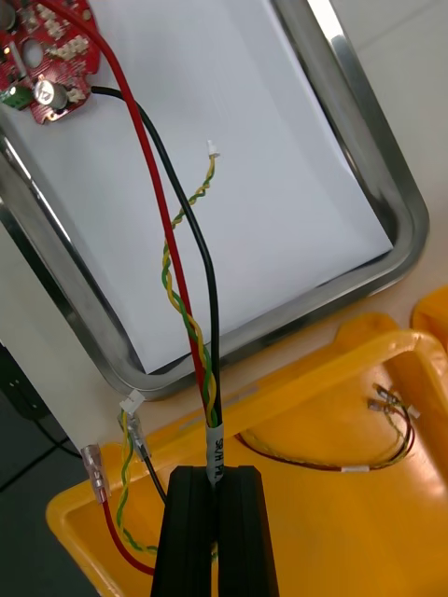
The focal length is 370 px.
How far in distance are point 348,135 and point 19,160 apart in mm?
243

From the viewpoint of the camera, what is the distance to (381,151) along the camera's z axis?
23.2 cm

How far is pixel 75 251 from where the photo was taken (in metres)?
0.292

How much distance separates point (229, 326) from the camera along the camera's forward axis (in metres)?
0.293

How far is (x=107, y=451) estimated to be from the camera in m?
0.325

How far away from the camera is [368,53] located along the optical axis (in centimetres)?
24.9

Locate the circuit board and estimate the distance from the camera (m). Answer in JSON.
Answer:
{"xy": [45, 56], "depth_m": 0.254}

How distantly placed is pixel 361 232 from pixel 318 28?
5.26 inches

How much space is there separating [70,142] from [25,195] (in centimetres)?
5.2

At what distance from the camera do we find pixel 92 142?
272mm

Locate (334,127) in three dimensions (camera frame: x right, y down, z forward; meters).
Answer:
(0.083, -0.119, 0.256)

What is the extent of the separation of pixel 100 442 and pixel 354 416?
22.6 cm

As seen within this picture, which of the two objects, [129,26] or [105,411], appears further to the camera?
[105,411]

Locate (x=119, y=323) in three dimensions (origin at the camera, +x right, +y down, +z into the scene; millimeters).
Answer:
(-78, 20, 301)

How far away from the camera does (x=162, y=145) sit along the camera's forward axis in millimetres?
260

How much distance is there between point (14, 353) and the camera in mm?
322

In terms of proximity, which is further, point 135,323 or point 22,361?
point 22,361

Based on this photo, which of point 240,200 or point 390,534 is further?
point 390,534
